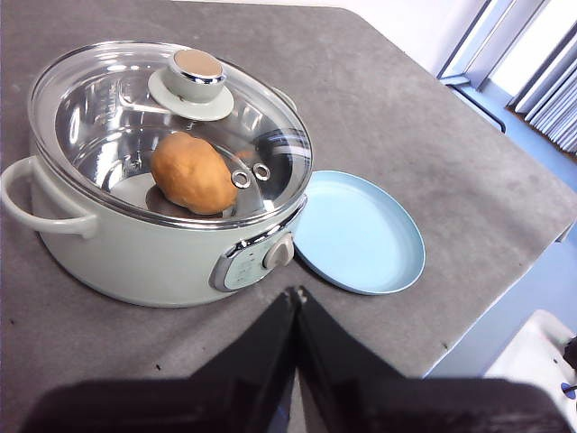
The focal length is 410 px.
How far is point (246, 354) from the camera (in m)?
0.088
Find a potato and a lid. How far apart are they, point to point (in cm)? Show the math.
Potato: at (191, 172), depth ≈ 37.8 cm
Lid: at (172, 135), depth ≈ 40.8 cm
Difference across the image ≈ 4.8 cm
Depth difference = 40.8 − 37.8 = 3.0 cm
Distance = √(difference across the image² + depth difference²) = √(4.8² + 3.0²) = 5.7 cm
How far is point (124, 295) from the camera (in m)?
0.353
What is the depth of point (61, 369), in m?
0.334
